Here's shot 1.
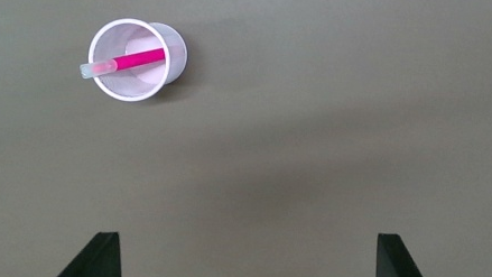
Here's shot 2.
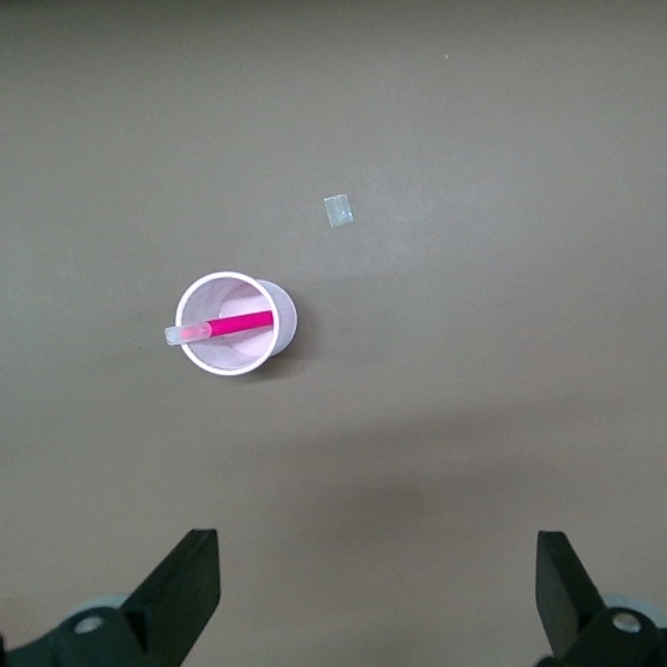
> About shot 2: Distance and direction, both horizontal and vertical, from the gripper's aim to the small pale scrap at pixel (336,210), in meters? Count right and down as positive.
(-0.068, -0.158)
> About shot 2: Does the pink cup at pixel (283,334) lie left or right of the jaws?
left
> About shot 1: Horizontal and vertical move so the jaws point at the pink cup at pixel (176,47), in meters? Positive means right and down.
(-0.111, -0.068)
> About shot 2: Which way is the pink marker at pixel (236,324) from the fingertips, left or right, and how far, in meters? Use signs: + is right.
-0.156
